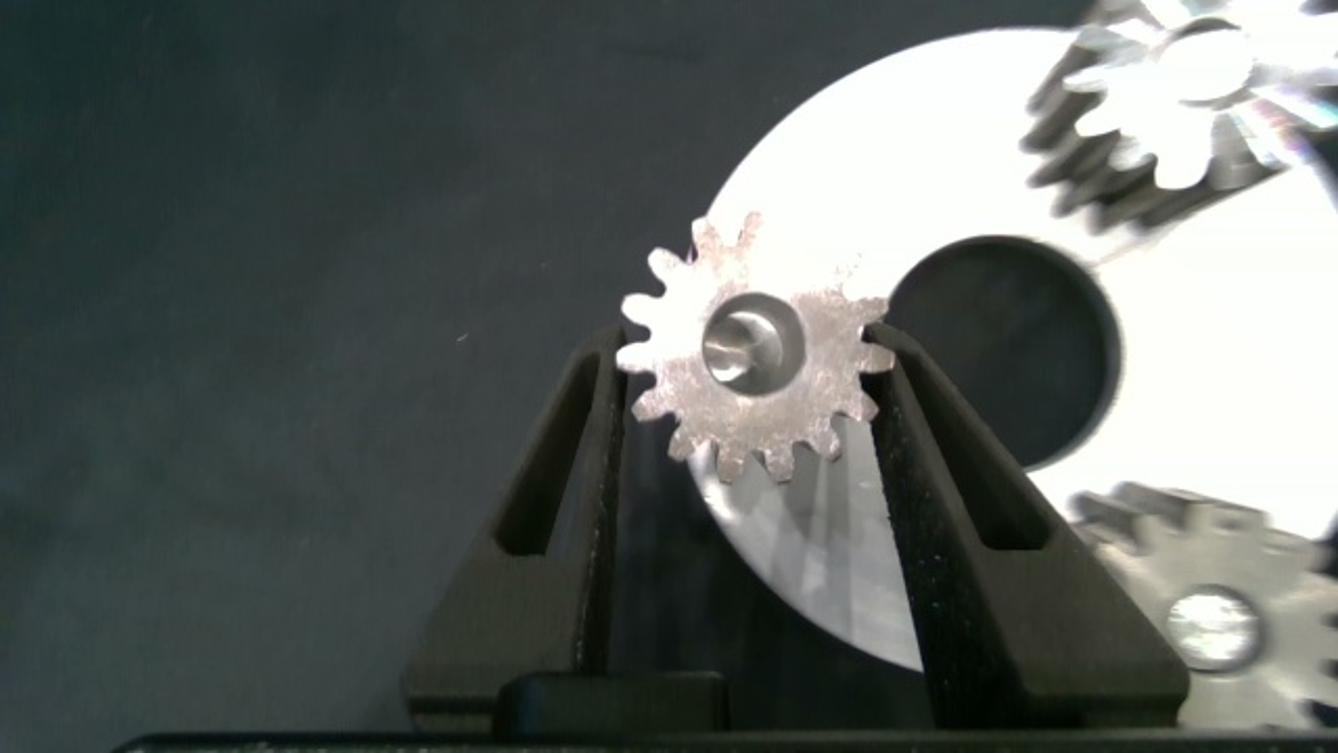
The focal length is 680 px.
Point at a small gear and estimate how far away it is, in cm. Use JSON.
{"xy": [755, 354], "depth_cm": 10.6}
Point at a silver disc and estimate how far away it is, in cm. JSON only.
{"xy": [885, 174], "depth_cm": 14.4}
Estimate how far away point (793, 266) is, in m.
0.10
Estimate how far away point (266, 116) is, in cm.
18.6
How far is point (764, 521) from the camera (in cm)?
14.7
